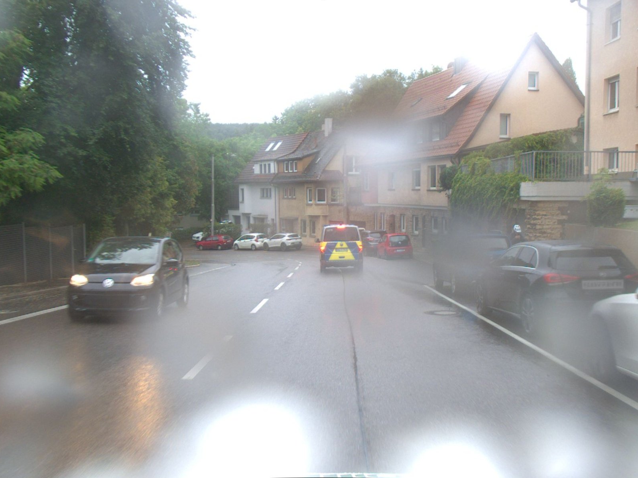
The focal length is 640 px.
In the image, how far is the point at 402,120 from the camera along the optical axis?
46.6m

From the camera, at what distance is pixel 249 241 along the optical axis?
61.4 metres

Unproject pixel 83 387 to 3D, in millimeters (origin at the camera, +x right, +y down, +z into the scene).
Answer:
(-2373, 1430, 6505)

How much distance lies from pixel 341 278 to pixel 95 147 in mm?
9566

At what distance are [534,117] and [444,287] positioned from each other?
73.8 ft

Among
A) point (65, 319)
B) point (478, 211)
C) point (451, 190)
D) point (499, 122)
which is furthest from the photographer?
point (499, 122)

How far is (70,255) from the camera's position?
23.3m

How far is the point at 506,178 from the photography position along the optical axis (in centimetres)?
2331

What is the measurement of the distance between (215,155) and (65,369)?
7029 cm

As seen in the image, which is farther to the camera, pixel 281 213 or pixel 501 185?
pixel 281 213

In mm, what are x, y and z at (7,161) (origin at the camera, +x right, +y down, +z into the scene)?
(-7483, -1768, 15497)

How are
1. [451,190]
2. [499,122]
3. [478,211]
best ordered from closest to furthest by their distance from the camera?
[478,211], [451,190], [499,122]

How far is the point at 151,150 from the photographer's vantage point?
2098 cm

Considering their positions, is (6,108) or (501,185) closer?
(6,108)

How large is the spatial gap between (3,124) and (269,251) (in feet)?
136

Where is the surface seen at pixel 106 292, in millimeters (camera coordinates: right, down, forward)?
(-3781, 915, 11478)

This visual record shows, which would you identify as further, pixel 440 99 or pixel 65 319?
pixel 440 99

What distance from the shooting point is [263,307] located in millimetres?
14138

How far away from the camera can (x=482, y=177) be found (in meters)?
26.5

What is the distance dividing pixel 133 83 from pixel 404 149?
2912cm

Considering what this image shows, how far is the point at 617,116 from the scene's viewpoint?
85.8 feet

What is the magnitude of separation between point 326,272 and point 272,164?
40.1 m

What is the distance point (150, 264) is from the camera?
38.6 ft
